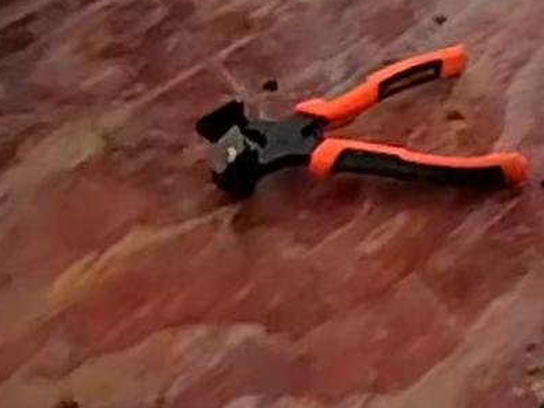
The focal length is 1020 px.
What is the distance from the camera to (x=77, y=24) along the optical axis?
24.68 inches

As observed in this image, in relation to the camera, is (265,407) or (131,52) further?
(131,52)

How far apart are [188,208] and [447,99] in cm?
16.2

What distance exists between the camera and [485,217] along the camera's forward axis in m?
0.533

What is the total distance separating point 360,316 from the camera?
49.8 cm

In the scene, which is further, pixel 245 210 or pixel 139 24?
pixel 139 24

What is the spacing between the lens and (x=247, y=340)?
496 mm

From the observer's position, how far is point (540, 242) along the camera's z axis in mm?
524

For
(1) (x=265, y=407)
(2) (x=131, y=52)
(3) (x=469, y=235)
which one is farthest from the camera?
(2) (x=131, y=52)

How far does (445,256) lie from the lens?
521 mm

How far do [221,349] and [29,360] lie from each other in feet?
0.291

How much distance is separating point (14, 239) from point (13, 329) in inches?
2.02

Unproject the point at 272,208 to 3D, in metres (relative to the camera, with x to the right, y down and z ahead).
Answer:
(0.001, 0.002, 0.539)

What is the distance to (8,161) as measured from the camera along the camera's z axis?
0.565 metres

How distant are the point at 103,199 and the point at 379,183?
14.4 centimetres

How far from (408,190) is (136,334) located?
0.157 m

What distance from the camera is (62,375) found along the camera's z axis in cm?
49.1

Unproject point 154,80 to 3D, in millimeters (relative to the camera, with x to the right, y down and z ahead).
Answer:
(-67, -72, 596)

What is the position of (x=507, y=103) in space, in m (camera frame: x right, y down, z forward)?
(0.137, -0.058, 0.584)

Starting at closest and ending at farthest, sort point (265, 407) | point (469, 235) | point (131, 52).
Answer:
1. point (265, 407)
2. point (469, 235)
3. point (131, 52)

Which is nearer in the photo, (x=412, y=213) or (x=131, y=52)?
(x=412, y=213)

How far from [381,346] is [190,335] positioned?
0.091 m

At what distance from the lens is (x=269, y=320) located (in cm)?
50.0
